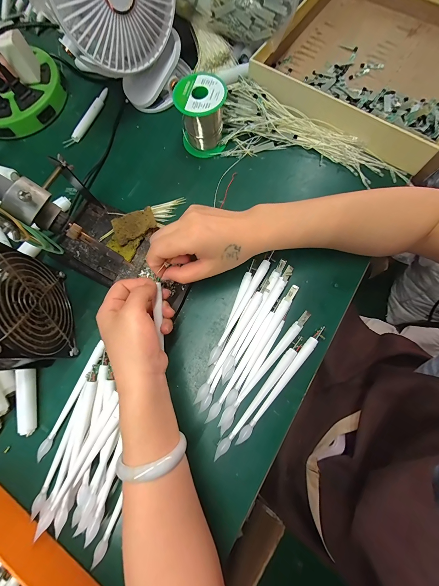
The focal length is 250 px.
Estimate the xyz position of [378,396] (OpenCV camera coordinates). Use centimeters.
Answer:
(20.2, 13.1, 31.3)

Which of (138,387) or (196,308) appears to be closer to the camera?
(138,387)

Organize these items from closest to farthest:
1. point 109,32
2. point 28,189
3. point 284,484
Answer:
point 28,189, point 109,32, point 284,484

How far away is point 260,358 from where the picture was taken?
291 mm

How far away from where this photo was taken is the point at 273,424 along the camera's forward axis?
0.905 feet

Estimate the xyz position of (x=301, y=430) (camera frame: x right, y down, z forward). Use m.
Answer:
(0.126, 0.211, 0.380)

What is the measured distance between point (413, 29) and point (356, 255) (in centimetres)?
45.1

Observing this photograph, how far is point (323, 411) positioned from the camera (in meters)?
0.387

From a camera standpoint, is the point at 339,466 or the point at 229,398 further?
the point at 339,466

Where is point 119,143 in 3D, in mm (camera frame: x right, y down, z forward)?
(-161, -240, 396)

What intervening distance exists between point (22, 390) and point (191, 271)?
24.5 centimetres

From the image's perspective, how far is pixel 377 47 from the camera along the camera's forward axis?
0.416m

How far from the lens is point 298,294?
0.309m

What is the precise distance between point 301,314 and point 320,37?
500 millimetres

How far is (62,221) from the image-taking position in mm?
207

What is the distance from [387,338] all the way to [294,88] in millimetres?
422

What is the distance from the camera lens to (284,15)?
0.351m

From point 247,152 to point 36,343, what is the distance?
0.361 meters

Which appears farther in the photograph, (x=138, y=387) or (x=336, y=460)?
(x=336, y=460)

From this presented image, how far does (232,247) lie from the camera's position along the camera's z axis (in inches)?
9.95

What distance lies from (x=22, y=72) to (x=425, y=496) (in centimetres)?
69.3

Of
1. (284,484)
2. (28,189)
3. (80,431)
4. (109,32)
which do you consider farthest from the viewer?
(284,484)

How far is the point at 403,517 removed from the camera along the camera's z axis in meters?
0.194
